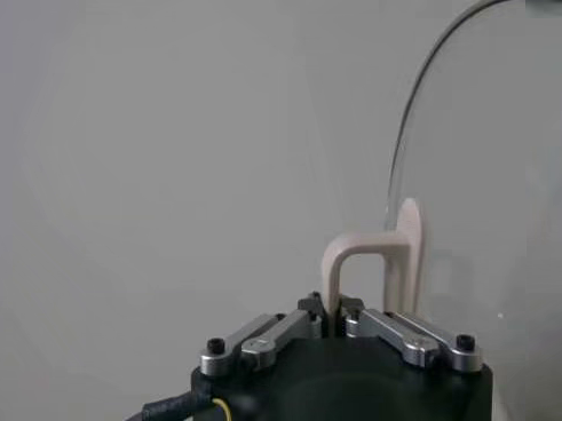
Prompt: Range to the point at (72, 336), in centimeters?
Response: 80.6 centimeters

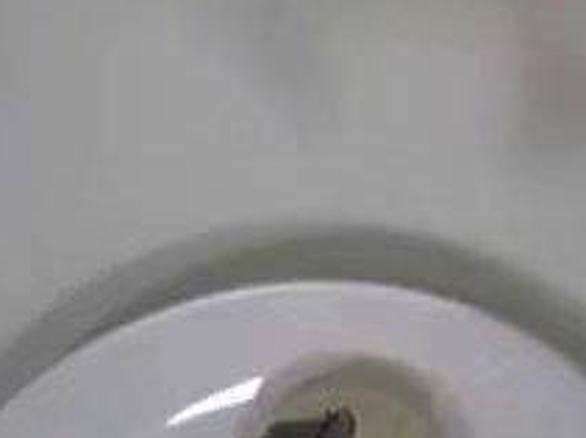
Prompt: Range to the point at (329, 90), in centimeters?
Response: 36.9 centimeters

